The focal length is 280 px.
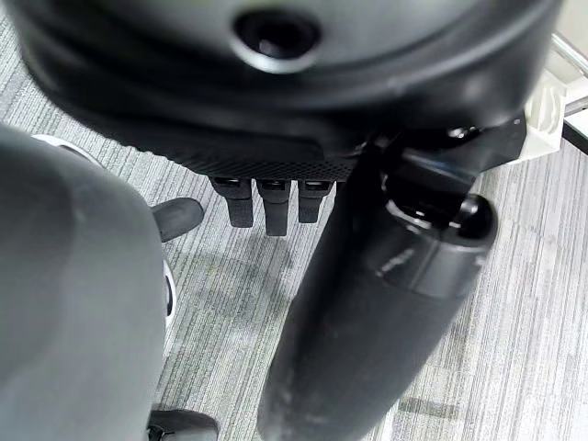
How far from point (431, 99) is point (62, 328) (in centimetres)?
18.4

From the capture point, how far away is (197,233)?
0.561 m

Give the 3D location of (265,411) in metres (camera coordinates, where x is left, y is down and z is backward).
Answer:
(0.015, 0.065, -0.102)

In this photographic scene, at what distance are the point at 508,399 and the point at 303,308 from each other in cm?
94.0

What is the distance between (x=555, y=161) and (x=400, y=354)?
1100 mm

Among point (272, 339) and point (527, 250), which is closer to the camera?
point (272, 339)

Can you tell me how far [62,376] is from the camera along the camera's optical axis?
0.137 meters

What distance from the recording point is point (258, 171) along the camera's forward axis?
0.284ft

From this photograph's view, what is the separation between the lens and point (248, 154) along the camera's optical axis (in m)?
0.069

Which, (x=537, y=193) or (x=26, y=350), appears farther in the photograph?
(x=537, y=193)

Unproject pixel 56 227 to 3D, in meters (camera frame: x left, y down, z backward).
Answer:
(0.132, -0.002, -0.148)

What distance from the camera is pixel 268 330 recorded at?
0.587 m

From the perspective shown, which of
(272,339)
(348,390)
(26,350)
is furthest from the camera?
(272,339)

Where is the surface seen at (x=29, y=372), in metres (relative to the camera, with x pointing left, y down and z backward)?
(0.120, 0.061, -0.120)

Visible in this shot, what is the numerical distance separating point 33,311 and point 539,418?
3.618 feet

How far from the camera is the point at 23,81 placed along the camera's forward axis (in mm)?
490

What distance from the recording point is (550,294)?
79.7 centimetres

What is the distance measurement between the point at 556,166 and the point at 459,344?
62.5cm

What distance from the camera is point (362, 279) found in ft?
0.197

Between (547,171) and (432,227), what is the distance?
1.053 meters

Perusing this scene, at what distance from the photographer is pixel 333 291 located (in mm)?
65

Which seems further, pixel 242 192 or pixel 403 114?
pixel 242 192

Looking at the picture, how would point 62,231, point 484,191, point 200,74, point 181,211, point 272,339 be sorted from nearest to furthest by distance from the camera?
point 200,74 < point 62,231 < point 181,211 < point 272,339 < point 484,191
